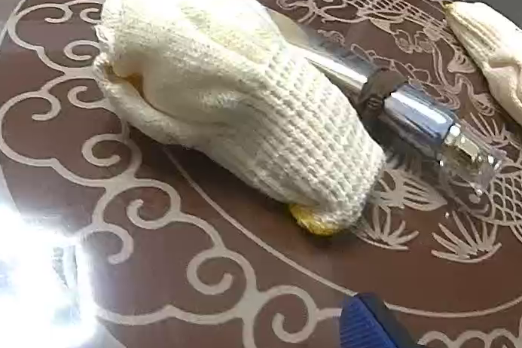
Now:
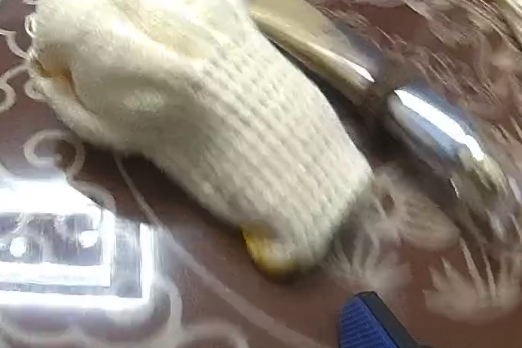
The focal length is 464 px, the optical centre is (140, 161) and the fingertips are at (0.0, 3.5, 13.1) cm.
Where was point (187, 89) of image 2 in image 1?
[255, 89]
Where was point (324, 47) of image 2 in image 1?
[323, 56]
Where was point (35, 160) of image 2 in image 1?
[95, 161]
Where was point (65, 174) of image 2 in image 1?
[126, 171]
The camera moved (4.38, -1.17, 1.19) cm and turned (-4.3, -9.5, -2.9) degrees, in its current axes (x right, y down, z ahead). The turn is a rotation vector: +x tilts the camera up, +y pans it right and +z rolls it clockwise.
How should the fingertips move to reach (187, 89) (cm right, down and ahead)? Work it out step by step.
Match in image 1: (255, 89)
Lens distortion: small
Without the rotation = (255, 89) rotated by (4.3, 9.5, 2.9) degrees = (348, 56)
Parallax in x = 348 - 187 = 161 px
Pixels from centre = 348 - 140 = 208 px
Depth = (focal length × move right - pixels from centre × move ahead) / parallax = (464 × 4.38 - 208 × 1.19) / 161 = (2032.32 - 247.52) / 161 = 1784.8 / 161 = 11.1 cm
Right of the camera = (x - centre x) × depth / focal length = (187 - 140) × 11.1 / 464 = 1.1 cm
Down from the camera = (y - centre y) × depth / focal length = (89 - 161) × 11.1 / 464 = -1.7 cm
Offset = (right, down, depth) - fingertips = (1.1, -1.7, 11.1) - (0.0, 3.5, 13.1) = (1.1, -5.2, -2.0) cm
Between the fingers? no
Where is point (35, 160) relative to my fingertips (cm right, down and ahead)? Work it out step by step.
Match in image 1: (95, 161)
Lens distortion: small
Without the rotation = (95, 161) rotated by (4.3, 9.5, 2.9) degrees = (173, 126)
Parallax in x = 173 - 35 = 138 px
Pixels from centre = 173 - 140 = 33 px
Depth = (focal length × move right - pixels from centre × move ahead) / parallax = (464 × 4.38 - 33 × 1.19) / 138 = (2032.32 - 39.27) / 138 = 1993.05 / 138 = 14.4 cm
Right of the camera = (x - centre x) × depth / focal length = (35 - 140) × 14.4 / 464 = -3.3 cm
Down from the camera = (y - centre y) × depth / focal length = (160 - 161) × 14.4 / 464 = 0.0 cm
Offset = (right, down, depth) - fingertips = (-3.3, 0.0, 14.4) - (0.0, 3.5, 13.1) = (-3.3, -3.5, 1.3) cm
Between the fingers? no
